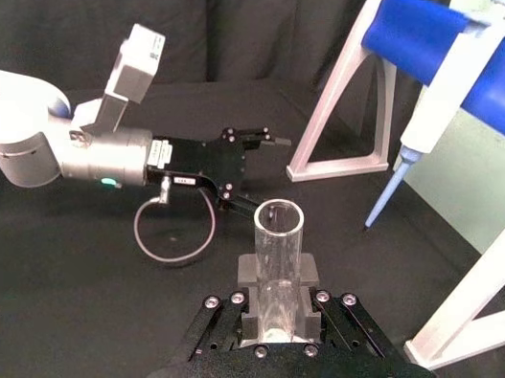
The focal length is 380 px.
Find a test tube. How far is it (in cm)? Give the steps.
Location: (279, 217)
Edge pixels: (257, 270), (299, 270)
Size in pixels = 299 - 257 = 42 px
True size ~ 1.6 cm
Distance from the camera = focal length * true size / size in pixels = 380 * 1.6 / 42 = 14.5 cm
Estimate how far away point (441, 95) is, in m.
0.310
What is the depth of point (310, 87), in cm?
84.6
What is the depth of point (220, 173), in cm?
37.3
